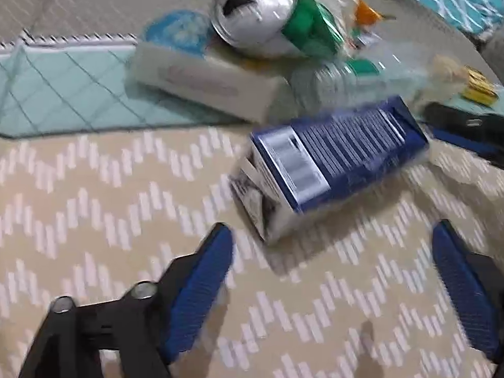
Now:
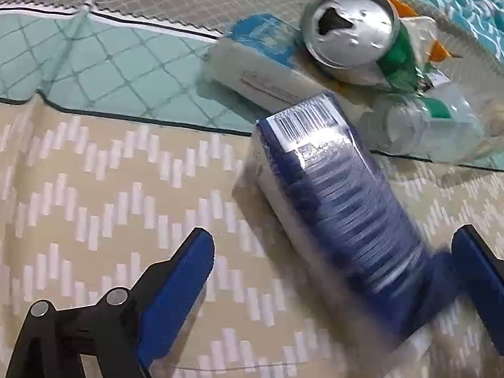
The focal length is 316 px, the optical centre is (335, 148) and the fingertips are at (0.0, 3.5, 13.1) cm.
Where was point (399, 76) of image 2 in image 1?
[311, 41]
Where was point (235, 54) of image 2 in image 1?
[151, 54]
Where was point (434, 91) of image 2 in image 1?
[363, 52]
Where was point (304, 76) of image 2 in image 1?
[217, 61]
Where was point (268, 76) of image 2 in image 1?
[183, 68]
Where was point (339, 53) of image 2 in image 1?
[246, 31]
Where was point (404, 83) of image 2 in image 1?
[319, 47]
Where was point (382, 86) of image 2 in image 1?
[294, 55]
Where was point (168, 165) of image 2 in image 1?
[107, 168]
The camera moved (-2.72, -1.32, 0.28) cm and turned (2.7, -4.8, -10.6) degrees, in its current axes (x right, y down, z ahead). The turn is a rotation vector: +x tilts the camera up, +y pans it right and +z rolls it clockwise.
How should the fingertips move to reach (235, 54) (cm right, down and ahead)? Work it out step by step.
In image 1: (151, 54)
Lens distortion: too large to triangulate
Estimated depth ≈ 17.3 cm
Right of the camera ≈ -5.9 cm
Down from the camera ≈ -5.5 cm
From the fingertips = (right, down, depth) − fingertips = (-5.9, -5.5, 17.3) − (0.0, 3.5, 13.1) = (-5.9, -9.0, 4.2) cm
Would closing now pinch that exact spot? no
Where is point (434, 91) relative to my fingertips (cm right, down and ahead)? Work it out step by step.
In image 1: (363, 52)
Lens distortion: too large to triangulate
Estimated depth ≈ 23.4 cm
Right of the camera ≈ 7.7 cm
Down from the camera ≈ -4.5 cm
From the fingertips = (right, down, depth) − fingertips = (7.7, -4.5, 23.4) − (0.0, 3.5, 13.1) = (7.7, -8.0, 10.3) cm
Would closing now pinch that exact spot? no
